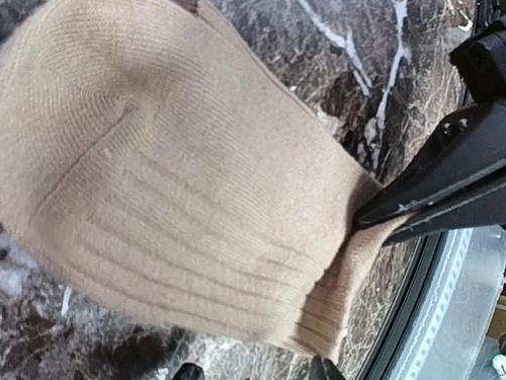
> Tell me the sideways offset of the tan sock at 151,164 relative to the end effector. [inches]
left by 1.1
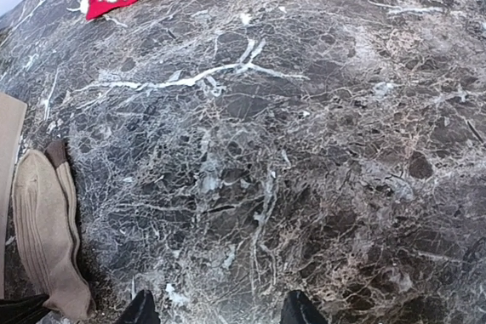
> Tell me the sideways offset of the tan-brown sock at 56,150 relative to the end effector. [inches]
left by 6.4
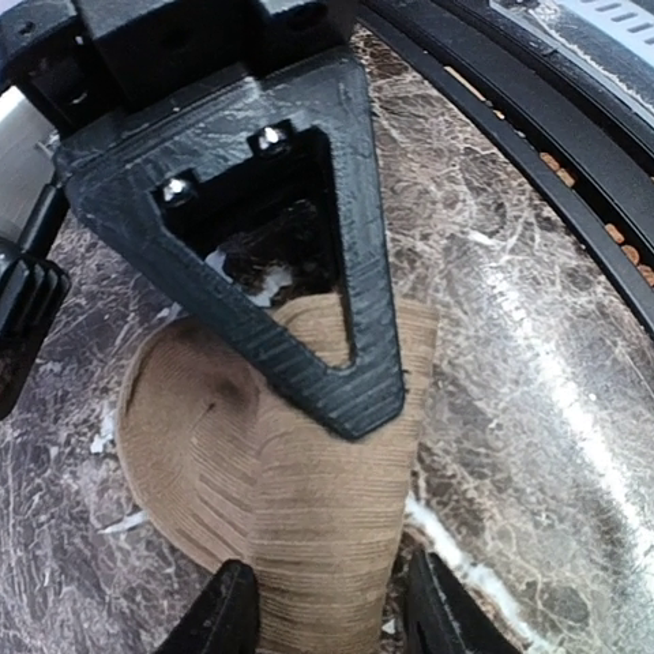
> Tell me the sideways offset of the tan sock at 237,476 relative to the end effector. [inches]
left by 0.9
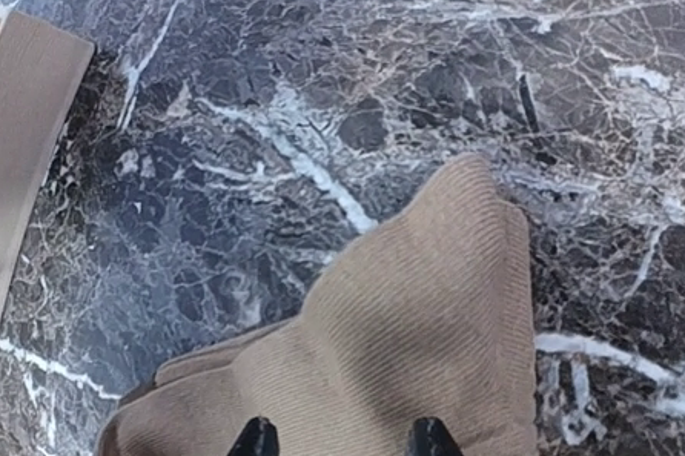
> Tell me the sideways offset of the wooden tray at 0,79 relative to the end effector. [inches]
left by 6.4
